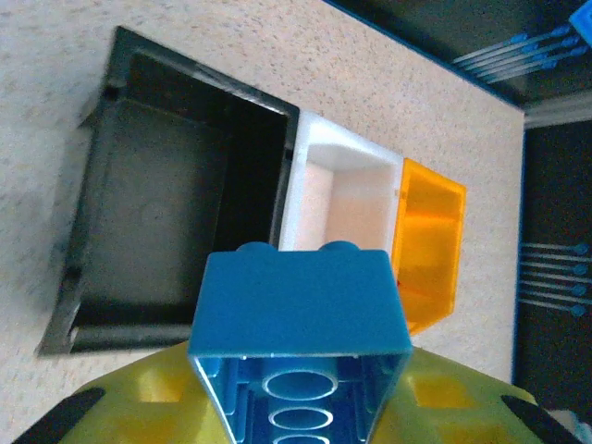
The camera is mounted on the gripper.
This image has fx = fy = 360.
Of the two, the white bin @ [344, 190] and the yellow-orange bin @ [427, 242], the one nearest the camera is the white bin.
The straight-line distance between the white bin @ [344, 190] and the point at [263, 154] is 12 cm.
The point at [263, 154] sits 26 cm from the camera.
The depth of the blue lego @ [301, 310] is 6 cm.
The straight-line distance between the blue lego @ [301, 310] and the yellow-orange bin @ [427, 242] is 39 cm.
Along the camera's viewing axis, the point at [38, 387] is 23 cm out.
Looking through the camera, the point at [54, 52] is about 23 cm away.
